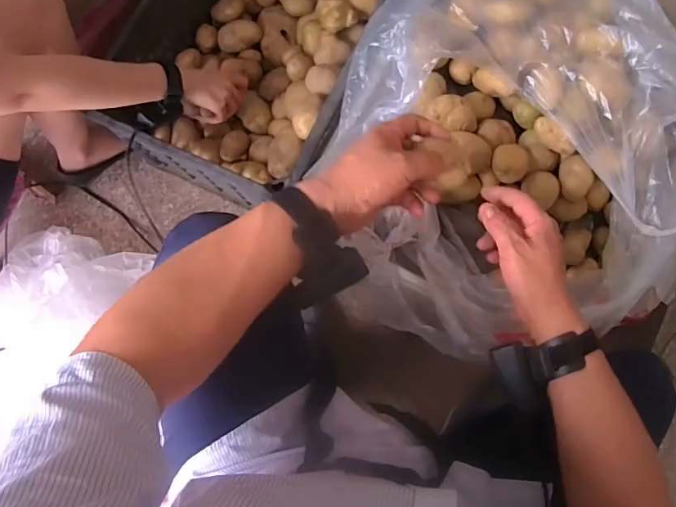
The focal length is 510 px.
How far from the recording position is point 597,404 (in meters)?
0.38

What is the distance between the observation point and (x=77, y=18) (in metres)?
0.67

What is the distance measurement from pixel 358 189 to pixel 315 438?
224 millimetres

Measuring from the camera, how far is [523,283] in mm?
441

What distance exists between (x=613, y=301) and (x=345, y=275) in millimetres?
327

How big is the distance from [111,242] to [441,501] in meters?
0.80

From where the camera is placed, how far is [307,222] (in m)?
0.42

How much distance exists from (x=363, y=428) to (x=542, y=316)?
8.16 inches

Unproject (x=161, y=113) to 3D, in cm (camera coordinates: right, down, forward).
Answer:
(-24.3, -19.3, 64.7)

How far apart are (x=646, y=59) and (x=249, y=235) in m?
0.48

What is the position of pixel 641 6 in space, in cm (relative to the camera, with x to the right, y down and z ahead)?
(40.0, -32.0, 51.2)

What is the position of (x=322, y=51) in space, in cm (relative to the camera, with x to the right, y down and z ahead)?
(-2.4, -32.4, 76.2)

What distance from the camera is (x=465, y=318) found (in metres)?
0.55

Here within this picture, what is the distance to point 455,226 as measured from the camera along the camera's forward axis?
63.5 centimetres

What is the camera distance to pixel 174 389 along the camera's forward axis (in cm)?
35.4

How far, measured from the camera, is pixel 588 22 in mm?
554

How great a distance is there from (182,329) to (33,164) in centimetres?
77.3

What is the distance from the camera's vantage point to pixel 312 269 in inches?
17.25
